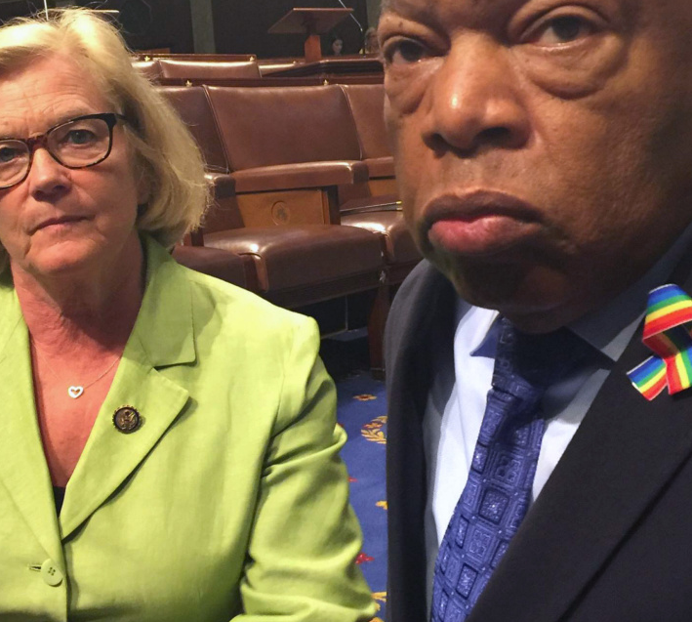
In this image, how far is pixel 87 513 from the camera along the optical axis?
1154mm

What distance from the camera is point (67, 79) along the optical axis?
1276 millimetres

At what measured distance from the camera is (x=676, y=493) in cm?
44

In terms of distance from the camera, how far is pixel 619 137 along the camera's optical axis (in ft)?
1.40

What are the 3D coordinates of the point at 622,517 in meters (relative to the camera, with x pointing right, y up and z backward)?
(0.12, -0.09, -0.45)

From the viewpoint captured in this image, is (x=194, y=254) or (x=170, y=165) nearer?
(x=170, y=165)

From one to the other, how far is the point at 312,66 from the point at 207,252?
3094 mm

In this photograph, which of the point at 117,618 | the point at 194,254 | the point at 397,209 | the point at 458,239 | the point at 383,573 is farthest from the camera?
the point at 397,209

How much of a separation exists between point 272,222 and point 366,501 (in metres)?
1.38

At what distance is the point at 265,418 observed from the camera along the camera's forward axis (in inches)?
47.1

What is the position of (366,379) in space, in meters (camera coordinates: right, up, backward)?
(0.07, -0.23, -3.34)

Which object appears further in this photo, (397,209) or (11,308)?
(397,209)

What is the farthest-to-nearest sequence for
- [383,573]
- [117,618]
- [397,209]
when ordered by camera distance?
[397,209] > [383,573] > [117,618]

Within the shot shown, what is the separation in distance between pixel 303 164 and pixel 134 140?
81.3 inches

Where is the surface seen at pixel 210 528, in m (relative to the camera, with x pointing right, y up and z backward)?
(-0.16, -0.25, -1.17)

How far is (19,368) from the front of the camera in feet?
4.04

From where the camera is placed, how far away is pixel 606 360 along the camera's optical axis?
500 mm

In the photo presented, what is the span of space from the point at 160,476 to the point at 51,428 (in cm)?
17

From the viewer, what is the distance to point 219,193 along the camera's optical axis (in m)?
2.78

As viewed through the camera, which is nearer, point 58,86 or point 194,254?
point 58,86

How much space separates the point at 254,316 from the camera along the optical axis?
1292 mm

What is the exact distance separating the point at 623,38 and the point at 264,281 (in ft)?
7.66

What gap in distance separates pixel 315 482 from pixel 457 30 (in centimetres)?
84
